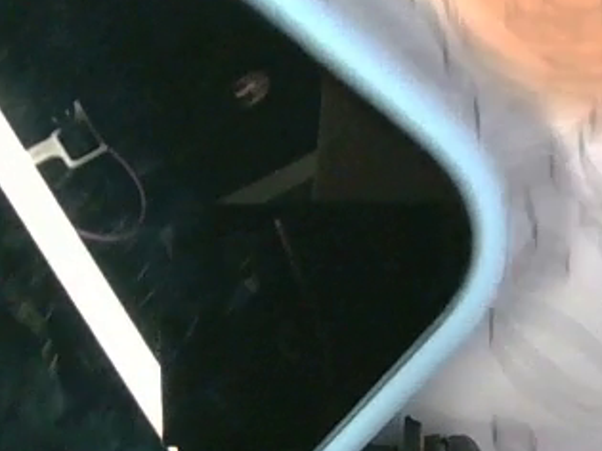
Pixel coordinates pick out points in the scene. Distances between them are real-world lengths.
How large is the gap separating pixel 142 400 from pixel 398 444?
0.029 metres

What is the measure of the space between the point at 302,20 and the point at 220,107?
1.2 cm

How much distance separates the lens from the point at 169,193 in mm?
89

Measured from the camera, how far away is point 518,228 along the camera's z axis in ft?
0.282

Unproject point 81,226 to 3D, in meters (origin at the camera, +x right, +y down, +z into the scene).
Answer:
(-0.023, 0.000, 0.091)

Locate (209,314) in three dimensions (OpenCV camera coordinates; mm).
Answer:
(-10, 10, 92)

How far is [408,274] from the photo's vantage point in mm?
87

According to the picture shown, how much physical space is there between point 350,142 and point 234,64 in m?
0.014

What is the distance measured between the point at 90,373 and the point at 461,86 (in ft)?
0.171

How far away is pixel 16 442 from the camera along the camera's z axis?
0.100 m

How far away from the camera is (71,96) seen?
0.087 meters

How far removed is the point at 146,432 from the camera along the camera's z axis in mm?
97

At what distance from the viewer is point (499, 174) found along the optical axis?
0.277 feet

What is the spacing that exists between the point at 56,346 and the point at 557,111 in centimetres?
6.1

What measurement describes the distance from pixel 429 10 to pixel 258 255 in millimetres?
31

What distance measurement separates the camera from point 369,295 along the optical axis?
0.088 metres

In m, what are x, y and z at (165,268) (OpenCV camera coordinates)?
(-0.014, 0.005, 0.091)

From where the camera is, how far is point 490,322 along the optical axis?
0.293ft
